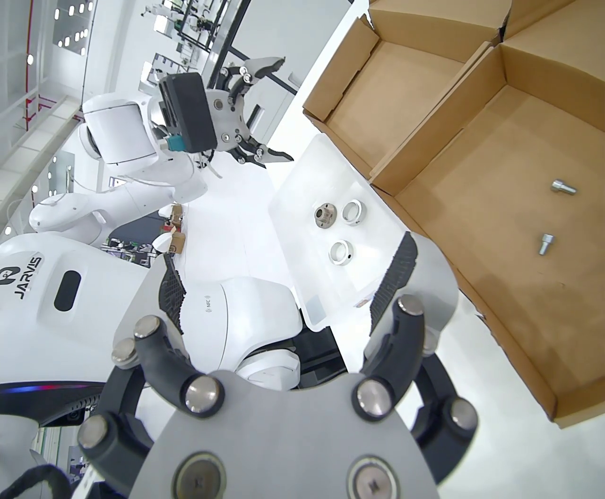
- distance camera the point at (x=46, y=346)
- 10.9 inches
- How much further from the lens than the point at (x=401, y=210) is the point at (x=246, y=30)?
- 15.7 inches
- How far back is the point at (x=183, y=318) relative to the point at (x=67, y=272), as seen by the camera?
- 3.4 inches
